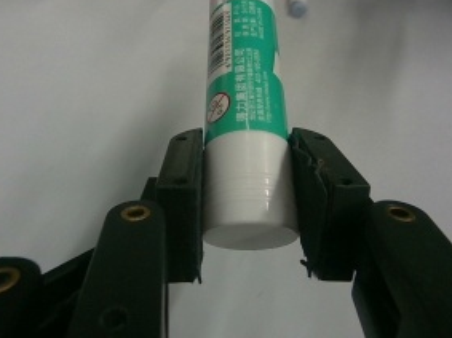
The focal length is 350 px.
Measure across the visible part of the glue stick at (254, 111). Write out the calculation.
Actual size ≈ 2.0 cm
Edge pixels: (206, 111), (285, 111)
Size in pixels = 285 - 206 = 79 px
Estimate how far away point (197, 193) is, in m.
0.069
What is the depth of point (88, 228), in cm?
16.0
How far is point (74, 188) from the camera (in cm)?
16.8
